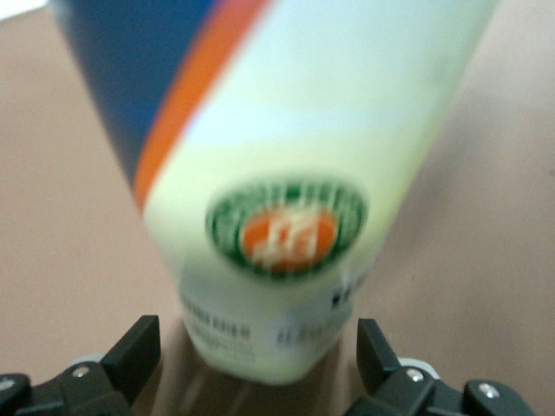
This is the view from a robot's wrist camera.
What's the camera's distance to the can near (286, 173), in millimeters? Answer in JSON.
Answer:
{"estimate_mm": 67}
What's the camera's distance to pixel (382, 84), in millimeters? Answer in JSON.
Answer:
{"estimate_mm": 60}
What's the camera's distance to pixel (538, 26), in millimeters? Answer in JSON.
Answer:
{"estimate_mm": 435}
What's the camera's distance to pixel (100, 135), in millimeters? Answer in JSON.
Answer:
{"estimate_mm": 259}
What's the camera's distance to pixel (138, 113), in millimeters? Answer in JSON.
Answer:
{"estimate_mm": 67}
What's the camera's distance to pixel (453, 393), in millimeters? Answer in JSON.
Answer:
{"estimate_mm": 103}
